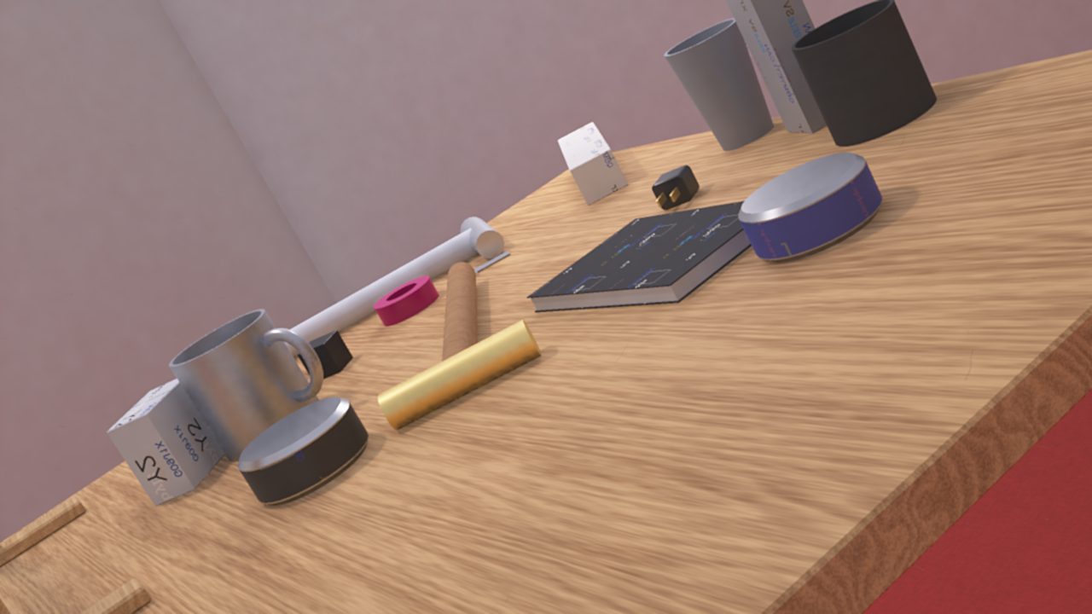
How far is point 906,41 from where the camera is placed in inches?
37.59

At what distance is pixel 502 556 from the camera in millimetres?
625

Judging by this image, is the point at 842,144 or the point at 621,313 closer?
the point at 621,313

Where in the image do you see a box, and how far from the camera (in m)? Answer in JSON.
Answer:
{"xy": [592, 164], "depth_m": 1.228}

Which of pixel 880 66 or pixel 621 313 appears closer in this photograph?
pixel 621 313

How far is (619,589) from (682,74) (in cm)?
68.0

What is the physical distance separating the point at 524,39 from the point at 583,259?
11.639 feet

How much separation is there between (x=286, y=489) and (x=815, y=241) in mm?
370

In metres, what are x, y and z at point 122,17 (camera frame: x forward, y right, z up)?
(4.615, -1.479, 1.011)

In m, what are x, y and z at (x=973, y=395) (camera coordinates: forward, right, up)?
(0.541, 0.175, -0.036)

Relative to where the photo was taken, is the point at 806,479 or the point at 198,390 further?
the point at 198,390

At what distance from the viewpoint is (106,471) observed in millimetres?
3895

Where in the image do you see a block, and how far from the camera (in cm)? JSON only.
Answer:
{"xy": [330, 354], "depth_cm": 111.8}

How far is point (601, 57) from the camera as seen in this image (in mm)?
4388

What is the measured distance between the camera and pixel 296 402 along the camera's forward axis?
40.08 inches

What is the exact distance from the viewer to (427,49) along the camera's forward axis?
4568 millimetres

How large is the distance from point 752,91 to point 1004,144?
0.353 meters

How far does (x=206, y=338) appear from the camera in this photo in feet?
3.486

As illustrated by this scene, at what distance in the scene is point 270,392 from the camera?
100.5 centimetres
